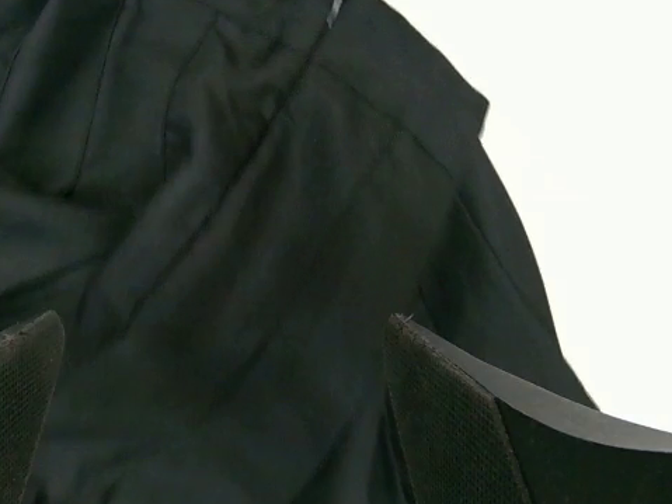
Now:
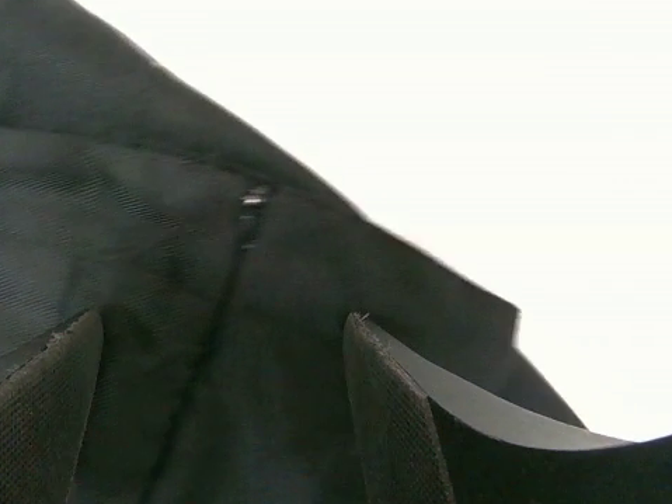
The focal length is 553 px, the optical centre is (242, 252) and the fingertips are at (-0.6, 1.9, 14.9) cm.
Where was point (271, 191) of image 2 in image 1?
out of view
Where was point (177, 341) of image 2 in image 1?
[271, 80]
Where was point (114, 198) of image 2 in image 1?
out of view
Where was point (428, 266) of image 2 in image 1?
[438, 59]
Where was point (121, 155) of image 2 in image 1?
out of view
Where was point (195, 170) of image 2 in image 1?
out of view
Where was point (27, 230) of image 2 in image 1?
out of view
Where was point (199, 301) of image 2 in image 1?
[292, 54]
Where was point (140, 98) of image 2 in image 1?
out of view
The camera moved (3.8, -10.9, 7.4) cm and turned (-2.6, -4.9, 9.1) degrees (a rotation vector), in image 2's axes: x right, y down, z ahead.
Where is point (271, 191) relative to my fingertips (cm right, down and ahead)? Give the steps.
Same point in image 1: out of view, so can't triangulate
Depth ~ 14.4 cm
Right of the camera = (x - centre x) * depth / focal length = (271 - 242) * 14.4 / 553 = 0.8 cm
Down from the camera = (y - centre y) * depth / focal length = (191 - 252) * 14.4 / 553 = -1.6 cm
Offset = (right, down, depth) - fingertips = (0.8, -1.6, 14.4) - (-0.6, 1.9, 14.9) = (1.4, -3.5, -0.5) cm
If I closed now, would that point be between the fingertips? no
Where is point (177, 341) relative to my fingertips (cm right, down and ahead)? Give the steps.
Same point in image 1: (271, 80)
Lens distortion: small
Without the rotation = (271, 80) rotated by (2.6, 4.9, -9.1) degrees = (289, 45)
Shift in y = 45 - 341 = -296 px
Pixels from centre = 45 - 252 = -207 px
Depth = (focal length * move down - pixels from centre * move ahead) / shift = (553 * (-10.9) - (-207) * 7.4) / (-296) = (-6027.7 - (-1531.8)) / (-296) = -4495.9 / (-296) = 15.2 cm
Right of the camera = (x - centre x) * depth / focal length = (177 - 242) * 15.2 / 553 = -1.8 cm
Down from the camera = (y - centre y) * depth / focal length = (341 - 252) * 15.2 / 553 = 2.4 cm
Offset = (right, down, depth) - fingertips = (-1.8, 2.4, 15.2) - (-0.6, 1.9, 14.9) = (-1.2, 0.5, 0.3) cm
If I closed now, would that point be between the fingertips? yes
